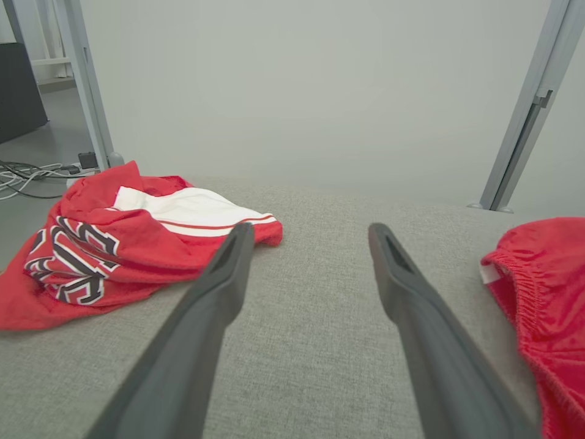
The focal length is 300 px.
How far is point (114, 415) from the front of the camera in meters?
0.054

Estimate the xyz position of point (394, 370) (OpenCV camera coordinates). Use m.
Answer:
(0.067, 0.100, 0.192)

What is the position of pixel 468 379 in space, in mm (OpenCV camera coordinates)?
(34, 31, 54)

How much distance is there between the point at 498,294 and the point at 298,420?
0.187 meters

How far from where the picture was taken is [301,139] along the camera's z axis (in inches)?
27.88

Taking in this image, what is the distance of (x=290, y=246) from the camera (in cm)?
30.5

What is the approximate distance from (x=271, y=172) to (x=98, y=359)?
0.610 metres

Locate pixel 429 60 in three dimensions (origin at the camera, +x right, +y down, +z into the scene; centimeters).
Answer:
(26.9, -31.3, 55.4)

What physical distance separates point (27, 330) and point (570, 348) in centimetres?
37.2

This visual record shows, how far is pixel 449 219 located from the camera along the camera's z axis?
36.2 centimetres

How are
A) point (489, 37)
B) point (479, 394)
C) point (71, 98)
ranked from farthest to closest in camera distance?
point (71, 98), point (489, 37), point (479, 394)

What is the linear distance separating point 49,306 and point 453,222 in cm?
40.1

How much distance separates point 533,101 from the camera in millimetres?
542

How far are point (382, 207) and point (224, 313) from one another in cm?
33.9

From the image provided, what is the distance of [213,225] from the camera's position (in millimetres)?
303

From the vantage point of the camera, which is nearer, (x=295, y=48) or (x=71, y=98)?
(x=295, y=48)

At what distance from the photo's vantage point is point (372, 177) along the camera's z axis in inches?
27.85

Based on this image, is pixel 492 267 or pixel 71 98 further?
pixel 71 98

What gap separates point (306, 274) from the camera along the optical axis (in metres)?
0.269

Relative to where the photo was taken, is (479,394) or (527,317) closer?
(479,394)

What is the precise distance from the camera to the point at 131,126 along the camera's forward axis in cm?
81.6

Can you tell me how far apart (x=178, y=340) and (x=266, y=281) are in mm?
199

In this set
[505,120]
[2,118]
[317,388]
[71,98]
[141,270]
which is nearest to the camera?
[317,388]
